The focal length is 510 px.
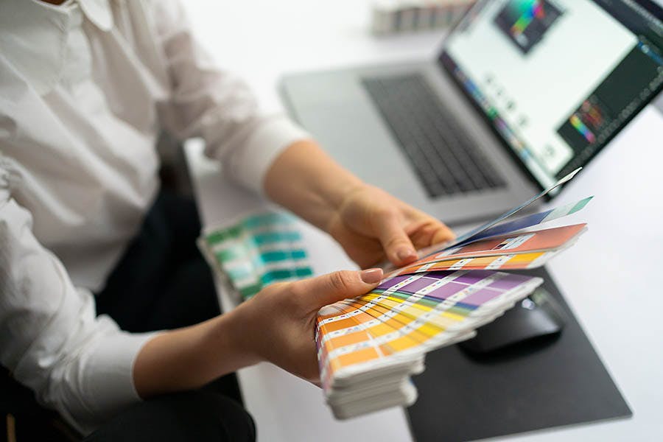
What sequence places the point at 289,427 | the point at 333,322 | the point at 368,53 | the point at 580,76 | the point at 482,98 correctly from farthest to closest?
1. the point at 368,53
2. the point at 482,98
3. the point at 580,76
4. the point at 289,427
5. the point at 333,322

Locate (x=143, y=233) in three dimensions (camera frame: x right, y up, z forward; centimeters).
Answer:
(-34, -2, 92)

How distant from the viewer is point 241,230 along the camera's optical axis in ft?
2.47

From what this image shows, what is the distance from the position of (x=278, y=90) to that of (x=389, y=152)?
0.28 meters

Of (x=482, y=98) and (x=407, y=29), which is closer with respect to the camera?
(x=482, y=98)

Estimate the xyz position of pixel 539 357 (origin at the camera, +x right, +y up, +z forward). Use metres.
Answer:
(0.26, -0.17, 0.64)

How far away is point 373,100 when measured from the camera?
991 mm

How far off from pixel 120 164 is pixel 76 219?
10 cm

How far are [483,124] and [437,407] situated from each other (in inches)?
21.4

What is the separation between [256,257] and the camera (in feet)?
2.35

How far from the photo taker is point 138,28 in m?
0.75

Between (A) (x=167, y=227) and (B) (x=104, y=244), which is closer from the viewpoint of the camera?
(B) (x=104, y=244)

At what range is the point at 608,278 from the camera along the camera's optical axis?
2.40ft

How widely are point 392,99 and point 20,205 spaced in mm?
658

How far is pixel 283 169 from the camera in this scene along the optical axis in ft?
2.59

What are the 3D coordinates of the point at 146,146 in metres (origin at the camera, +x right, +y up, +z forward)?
(-0.29, 0.12, 0.80)

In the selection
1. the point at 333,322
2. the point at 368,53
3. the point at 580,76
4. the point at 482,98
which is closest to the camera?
the point at 333,322

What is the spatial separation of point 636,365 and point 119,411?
65cm

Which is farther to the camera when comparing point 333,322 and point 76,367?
point 76,367

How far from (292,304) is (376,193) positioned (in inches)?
9.5

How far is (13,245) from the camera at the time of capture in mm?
543

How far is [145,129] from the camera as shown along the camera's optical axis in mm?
812

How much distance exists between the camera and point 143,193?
824 millimetres
